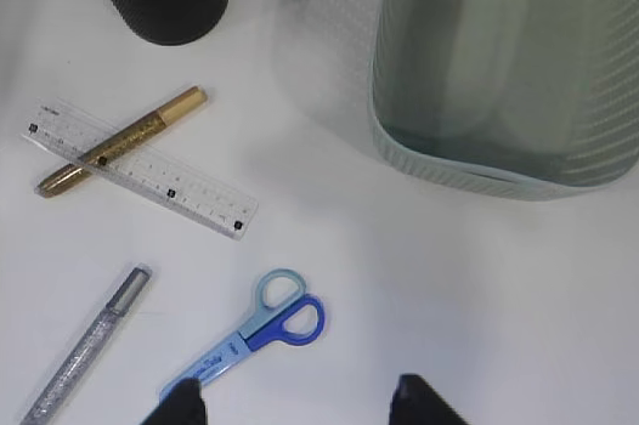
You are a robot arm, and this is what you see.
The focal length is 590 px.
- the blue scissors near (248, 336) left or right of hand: Left
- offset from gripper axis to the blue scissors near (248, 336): Left by 26 mm, then down by 131 mm
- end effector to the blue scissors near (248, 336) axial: 241 mm
